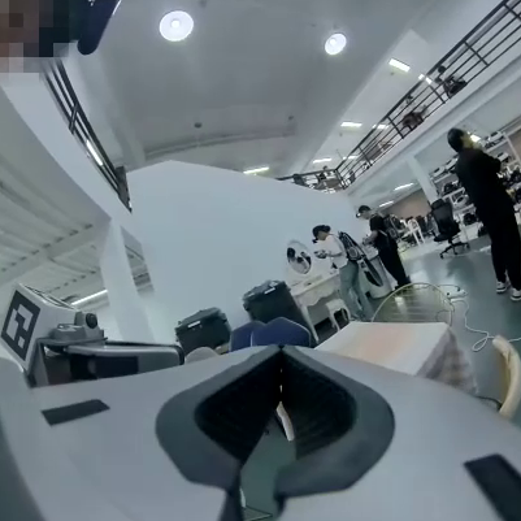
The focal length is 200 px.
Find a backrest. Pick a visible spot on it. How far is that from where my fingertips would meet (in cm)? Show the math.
Where the fingertips would meet: at (270, 343), depth: about 10.7 cm
Backrest: at (281, 330), depth: about 135.9 cm
Forward = object depth - fingertip depth = 135.9 - 10.7 = 125.2 cm
Right of the fingertips: about -0.6 cm
Down from the fingertips: about 52.2 cm
Total distance = sqrt(forward^2 + right^2 + down^2) = sqrt(125.2^2 + (-0.6)^2 + 52.2^2) = 135.6 cm
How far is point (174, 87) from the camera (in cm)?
323.3
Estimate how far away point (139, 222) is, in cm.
231.4
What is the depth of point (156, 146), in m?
4.498
